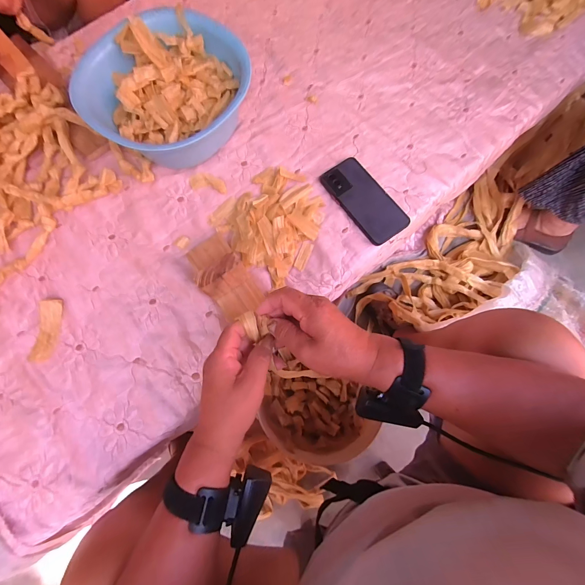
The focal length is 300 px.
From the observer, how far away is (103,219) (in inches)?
20.78

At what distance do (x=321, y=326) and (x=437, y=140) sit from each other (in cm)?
48.0

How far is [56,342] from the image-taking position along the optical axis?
1.563 feet

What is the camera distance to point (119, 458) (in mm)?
434

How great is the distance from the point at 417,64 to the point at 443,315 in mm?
556

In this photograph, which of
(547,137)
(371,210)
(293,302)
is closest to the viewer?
(293,302)

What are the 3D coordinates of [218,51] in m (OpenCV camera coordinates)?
(-0.127, -0.416, 0.515)

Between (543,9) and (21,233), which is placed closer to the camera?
(21,233)

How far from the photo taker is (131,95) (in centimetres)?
48.8

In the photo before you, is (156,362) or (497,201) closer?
(156,362)

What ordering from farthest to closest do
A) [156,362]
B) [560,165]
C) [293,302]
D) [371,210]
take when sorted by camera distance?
[560,165] > [371,210] > [156,362] > [293,302]

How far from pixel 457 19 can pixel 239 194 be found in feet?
1.989

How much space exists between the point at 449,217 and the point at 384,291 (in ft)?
1.107

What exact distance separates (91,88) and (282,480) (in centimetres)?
87.1

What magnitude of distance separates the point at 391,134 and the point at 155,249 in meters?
0.485

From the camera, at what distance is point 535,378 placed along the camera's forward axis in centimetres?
28.9

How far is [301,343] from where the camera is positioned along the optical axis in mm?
311

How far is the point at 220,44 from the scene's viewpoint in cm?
50.7

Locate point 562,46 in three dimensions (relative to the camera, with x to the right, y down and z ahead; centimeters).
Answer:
(54.8, -49.8, 60.6)

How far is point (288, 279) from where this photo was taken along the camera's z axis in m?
0.497

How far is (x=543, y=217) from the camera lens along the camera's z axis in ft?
2.679

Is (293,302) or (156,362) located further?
(156,362)

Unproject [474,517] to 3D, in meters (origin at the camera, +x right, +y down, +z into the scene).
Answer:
(0.155, 0.191, 0.254)
